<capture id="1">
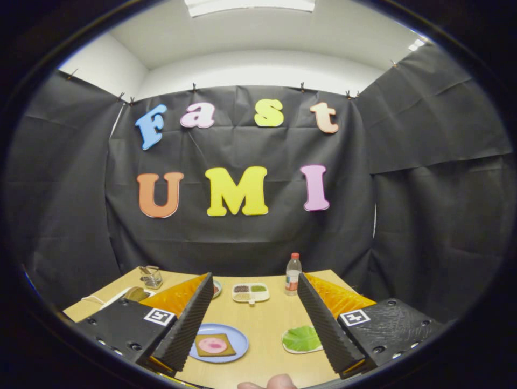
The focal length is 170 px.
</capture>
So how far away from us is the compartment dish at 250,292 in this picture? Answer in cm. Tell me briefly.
The depth of the compartment dish at 250,292 is 63 cm.
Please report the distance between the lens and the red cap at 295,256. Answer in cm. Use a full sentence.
Relative to the camera, the red cap at 295,256 sits at a depth of 62 cm.
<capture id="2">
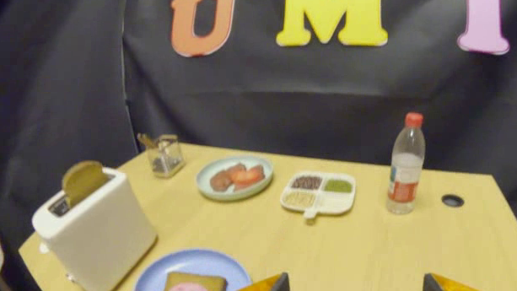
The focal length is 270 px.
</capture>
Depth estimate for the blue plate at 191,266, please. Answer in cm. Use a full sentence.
From where the picture was taken, the blue plate at 191,266 is about 42 cm away.
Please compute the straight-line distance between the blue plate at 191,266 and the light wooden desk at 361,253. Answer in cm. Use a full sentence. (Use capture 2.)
From the blue plate at 191,266 to the light wooden desk at 361,253 it is 30 cm.
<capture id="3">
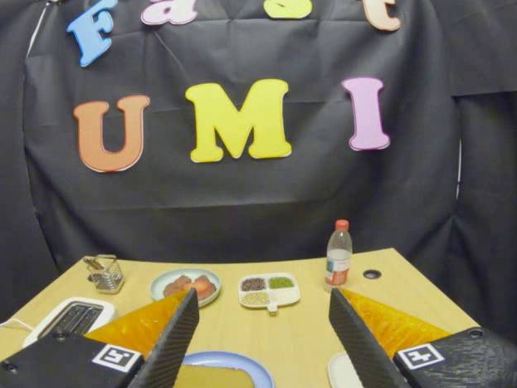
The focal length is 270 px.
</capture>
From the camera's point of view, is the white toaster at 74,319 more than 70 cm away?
No
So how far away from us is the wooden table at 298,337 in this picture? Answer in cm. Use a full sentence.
Seen from the camera, the wooden table at 298,337 lies at a depth of 49 cm.
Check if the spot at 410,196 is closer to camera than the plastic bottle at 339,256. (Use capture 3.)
No
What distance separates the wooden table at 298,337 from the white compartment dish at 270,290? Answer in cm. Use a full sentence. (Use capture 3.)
The distance from the wooden table at 298,337 to the white compartment dish at 270,290 is 19 cm.
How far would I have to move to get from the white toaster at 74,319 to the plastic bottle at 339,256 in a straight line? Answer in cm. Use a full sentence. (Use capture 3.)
The 3D distance between the white toaster at 74,319 and the plastic bottle at 339,256 comes to 60 cm.
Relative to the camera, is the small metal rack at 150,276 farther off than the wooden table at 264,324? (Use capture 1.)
Yes
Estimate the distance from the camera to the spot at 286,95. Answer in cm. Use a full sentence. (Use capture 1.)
The photo places the spot at 286,95 at a depth of 103 cm.
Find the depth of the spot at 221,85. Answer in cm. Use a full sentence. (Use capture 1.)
The z-distance from the camera to the spot at 221,85 is 101 cm.
